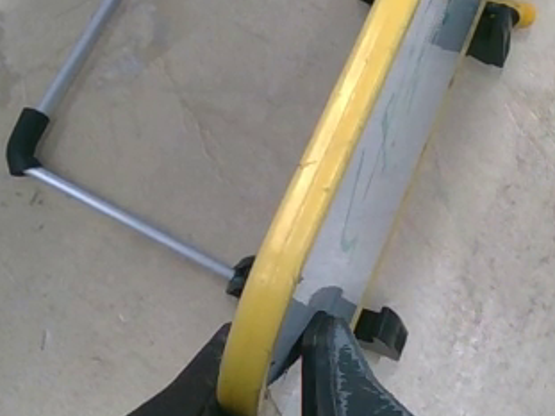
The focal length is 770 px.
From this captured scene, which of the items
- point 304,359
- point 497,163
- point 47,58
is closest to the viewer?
point 304,359

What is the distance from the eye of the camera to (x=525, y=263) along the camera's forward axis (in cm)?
34.2

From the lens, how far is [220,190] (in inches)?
12.57

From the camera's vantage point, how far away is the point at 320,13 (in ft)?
1.14

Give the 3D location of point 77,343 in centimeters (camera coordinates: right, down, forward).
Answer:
(-7.5, 5.1, 29.4)

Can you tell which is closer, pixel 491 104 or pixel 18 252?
pixel 18 252

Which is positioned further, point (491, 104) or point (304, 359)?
point (491, 104)

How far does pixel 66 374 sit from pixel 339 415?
21.3 centimetres

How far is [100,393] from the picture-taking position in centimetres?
29.1

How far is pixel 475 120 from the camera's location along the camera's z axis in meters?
0.35

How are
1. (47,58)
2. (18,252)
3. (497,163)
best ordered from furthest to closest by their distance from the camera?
(497,163), (47,58), (18,252)

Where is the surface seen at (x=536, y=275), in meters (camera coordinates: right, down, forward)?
(0.118, 0.031, 0.342)

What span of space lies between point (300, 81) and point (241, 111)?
31 millimetres

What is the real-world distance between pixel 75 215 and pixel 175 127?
5.4 centimetres

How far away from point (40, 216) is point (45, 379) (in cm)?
6.2

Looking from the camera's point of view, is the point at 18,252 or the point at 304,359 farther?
the point at 18,252

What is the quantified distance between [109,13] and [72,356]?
0.464 ft

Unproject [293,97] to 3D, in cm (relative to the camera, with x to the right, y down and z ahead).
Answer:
(0.8, -4.8, 33.6)

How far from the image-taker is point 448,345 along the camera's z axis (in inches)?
12.81

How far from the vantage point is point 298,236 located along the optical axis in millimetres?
95

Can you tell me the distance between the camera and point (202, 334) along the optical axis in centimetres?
30.4

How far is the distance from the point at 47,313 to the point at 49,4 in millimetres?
127

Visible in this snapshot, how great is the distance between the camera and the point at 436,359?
32.2 centimetres
